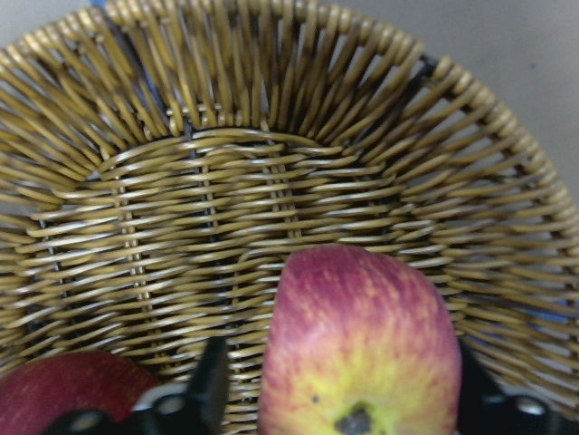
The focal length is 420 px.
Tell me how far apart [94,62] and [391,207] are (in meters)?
0.111

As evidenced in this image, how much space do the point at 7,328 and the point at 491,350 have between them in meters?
0.191

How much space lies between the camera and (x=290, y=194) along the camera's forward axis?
0.522ft

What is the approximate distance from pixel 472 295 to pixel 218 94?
12.2 centimetres

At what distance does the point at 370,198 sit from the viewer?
15.8 cm

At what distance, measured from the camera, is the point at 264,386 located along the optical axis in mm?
112

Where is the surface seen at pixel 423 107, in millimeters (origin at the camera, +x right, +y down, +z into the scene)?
(40, -34, 128)

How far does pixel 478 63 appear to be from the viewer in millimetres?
155

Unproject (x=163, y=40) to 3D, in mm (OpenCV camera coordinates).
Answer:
(-37, -51, 120)

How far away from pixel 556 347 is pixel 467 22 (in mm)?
120

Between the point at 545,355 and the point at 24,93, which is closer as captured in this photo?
the point at 24,93

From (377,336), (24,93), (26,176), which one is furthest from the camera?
(26,176)

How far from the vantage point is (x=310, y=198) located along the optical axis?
6.28 inches

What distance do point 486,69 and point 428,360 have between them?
111 mm

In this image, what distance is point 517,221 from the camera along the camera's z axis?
13.8 cm

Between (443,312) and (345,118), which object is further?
(345,118)

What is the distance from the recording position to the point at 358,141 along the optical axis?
150 mm

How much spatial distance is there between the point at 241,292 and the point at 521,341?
107 mm

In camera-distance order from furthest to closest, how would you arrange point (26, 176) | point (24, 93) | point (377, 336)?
point (26, 176) → point (24, 93) → point (377, 336)

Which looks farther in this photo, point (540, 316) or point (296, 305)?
point (540, 316)

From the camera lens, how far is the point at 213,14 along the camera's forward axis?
0.113 m

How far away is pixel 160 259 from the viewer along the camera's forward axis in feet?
0.533

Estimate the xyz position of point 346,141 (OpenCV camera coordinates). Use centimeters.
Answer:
(2.0, -2.8, 15.2)
